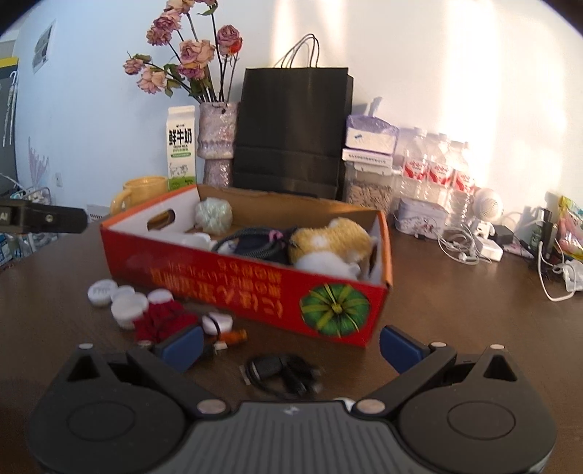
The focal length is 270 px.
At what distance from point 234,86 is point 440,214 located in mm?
617

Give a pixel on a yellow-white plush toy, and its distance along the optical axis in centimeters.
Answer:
(328, 241), 30.4 centimeters

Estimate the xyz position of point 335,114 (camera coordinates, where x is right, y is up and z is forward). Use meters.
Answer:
(0.087, 0.304, 0.492)

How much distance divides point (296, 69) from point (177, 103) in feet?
1.469

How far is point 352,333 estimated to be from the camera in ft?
0.764

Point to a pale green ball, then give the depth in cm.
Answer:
(213, 215), 41.5 cm

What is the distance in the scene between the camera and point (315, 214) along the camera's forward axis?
1.397 feet

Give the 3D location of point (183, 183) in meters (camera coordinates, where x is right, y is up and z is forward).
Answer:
(-0.278, 0.202, 0.629)

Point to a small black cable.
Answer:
[281, 372]

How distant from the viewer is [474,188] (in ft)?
1.698

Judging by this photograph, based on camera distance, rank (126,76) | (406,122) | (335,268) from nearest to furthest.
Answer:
(335,268) → (406,122) → (126,76)

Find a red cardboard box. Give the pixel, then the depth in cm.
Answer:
(226, 281), 24.3 cm

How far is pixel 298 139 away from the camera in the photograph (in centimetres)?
54.8

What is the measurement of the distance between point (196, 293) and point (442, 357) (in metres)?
0.238

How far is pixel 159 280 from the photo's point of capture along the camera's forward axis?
271mm

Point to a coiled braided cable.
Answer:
(255, 243)

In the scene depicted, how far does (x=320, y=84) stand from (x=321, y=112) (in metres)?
0.065

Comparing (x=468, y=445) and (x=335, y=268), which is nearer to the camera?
(x=468, y=445)

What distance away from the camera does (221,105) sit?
0.549m

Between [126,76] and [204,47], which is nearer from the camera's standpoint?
[204,47]

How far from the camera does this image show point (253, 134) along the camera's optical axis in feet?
1.888

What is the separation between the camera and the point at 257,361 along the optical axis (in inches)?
7.88
